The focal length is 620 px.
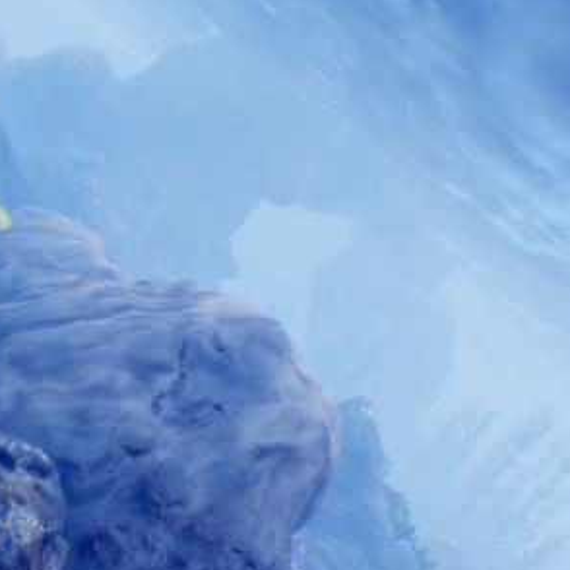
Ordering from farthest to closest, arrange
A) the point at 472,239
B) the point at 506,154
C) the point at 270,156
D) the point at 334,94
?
the point at 472,239, the point at 270,156, the point at 334,94, the point at 506,154

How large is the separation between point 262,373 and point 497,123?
13.4 m

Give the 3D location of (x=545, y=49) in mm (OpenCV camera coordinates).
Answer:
(4914, -4595, 13543)

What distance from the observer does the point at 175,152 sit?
29.3 m

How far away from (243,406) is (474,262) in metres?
33.8

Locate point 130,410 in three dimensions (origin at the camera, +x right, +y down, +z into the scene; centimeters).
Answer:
(-167, 135, 642)

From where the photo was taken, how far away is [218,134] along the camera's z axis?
29.7 m

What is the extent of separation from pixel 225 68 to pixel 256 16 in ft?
17.8

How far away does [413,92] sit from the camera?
2019 centimetres

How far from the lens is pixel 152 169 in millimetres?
29000

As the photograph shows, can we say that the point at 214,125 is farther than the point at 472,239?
No

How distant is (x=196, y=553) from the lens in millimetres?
5693

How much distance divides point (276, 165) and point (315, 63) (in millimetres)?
8090

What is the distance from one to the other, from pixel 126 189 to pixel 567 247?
18136 mm

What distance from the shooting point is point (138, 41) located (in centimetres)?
4897

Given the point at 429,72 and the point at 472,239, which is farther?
the point at 472,239

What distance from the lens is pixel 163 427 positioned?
6.34 m

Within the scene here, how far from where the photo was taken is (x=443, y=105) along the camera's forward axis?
19677 millimetres

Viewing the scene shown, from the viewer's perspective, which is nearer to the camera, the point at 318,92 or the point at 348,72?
the point at 348,72

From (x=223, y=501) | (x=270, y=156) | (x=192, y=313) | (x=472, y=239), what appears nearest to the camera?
(x=223, y=501)

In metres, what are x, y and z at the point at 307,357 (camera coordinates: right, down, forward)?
(1.15, 4.94, 42.57)

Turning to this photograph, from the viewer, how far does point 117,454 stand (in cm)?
601

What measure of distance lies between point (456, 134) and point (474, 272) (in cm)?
2159
